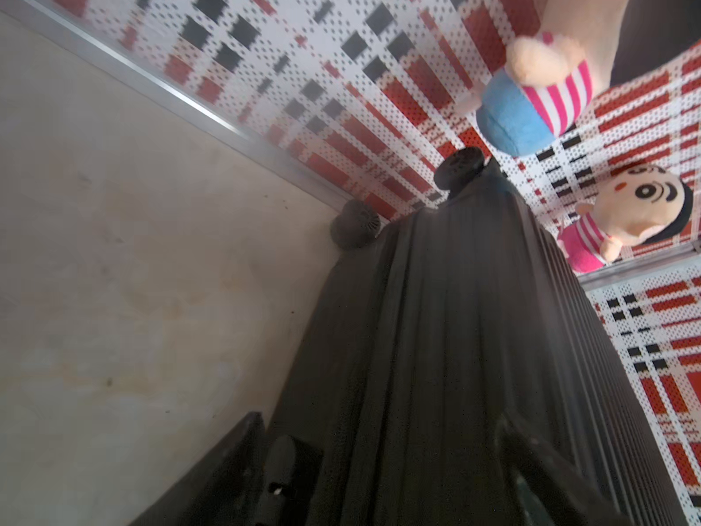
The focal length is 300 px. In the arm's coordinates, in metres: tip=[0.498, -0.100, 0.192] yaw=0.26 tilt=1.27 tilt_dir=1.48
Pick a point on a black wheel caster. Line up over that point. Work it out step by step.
Black wheel caster: pixel (355, 227)
Spot straight below the gripper: (175, 460)
Offset right in the image ≈ 0.096 m
Offset up in the image ≈ 0.216 m
Image right, in the arm's axes = (cos(yaw), sin(yaw)) = (cos(0.26), sin(0.26)) = (0.966, 0.257)
Image up, in the arm's axes = (-sin(yaw), cos(yaw)) = (-0.257, 0.966)
Move = offset right × image right + offset up × image up = 0.096 × (0.966, 0.257) + 0.216 × (-0.257, 0.966) = (0.037, 0.233) m
Target = tip + move = (0.498, -0.100) + (0.037, 0.233) = (0.535, 0.133) m
Length of the move = √(0.037² + 0.233²) = 0.236 m
Lined up before moving (within 0.02 m)? 0.236 ≥ 0.02, so no
